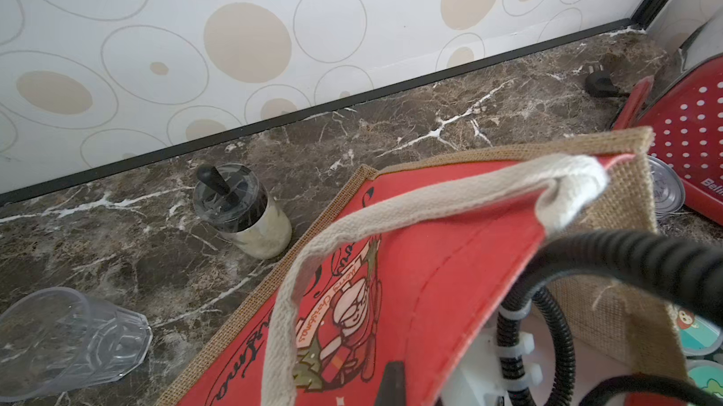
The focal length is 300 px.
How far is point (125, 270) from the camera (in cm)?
36.5
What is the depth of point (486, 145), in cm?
46.6
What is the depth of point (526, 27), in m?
0.562
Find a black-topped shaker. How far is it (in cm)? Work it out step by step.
Pixel: (241, 213)
Endpoints: (217, 233), (263, 186)
Size in the image = sqrt((263 - 217)^2 + (233 - 186)^2) = 66 px
Real size: about 6.1 cm
Distance from the camera = focal length * real size / size in the image = 300 * 6.1 / 66 = 27.7 cm
